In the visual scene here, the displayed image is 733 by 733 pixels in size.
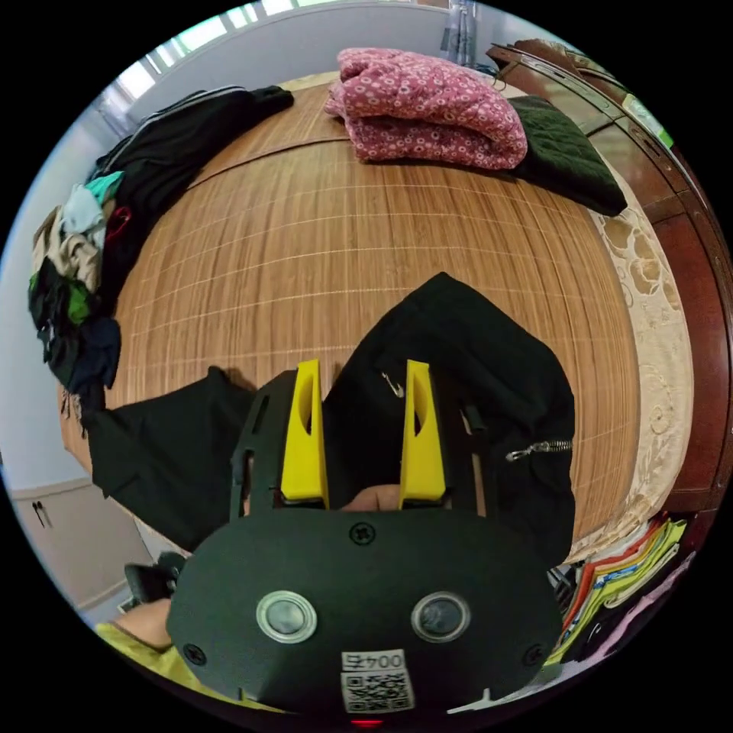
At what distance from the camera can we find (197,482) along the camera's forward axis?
17.4 centimetres

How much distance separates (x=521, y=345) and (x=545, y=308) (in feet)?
0.217

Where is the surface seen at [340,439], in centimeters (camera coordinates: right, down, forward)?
(-1.9, 5.6, 17.2)

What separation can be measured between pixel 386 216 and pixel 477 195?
0.152 m

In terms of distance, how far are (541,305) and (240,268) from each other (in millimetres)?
361

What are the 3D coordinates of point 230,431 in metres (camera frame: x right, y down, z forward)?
(-0.127, 0.056, 0.177)

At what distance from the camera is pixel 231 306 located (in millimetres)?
212

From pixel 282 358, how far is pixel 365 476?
131mm

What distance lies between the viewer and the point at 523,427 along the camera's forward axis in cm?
16.3

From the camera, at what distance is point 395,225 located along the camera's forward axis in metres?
0.214

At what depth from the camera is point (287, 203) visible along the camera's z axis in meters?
0.236

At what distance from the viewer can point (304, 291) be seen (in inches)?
8.13

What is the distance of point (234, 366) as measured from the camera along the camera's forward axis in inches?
7.86

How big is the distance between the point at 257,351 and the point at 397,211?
0.768ft

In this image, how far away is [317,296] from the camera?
0.204 m

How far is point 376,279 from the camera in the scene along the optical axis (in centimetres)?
20.3

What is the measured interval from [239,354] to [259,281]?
8.7 centimetres

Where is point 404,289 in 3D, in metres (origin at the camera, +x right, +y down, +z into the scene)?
(0.041, -0.082, 0.199)
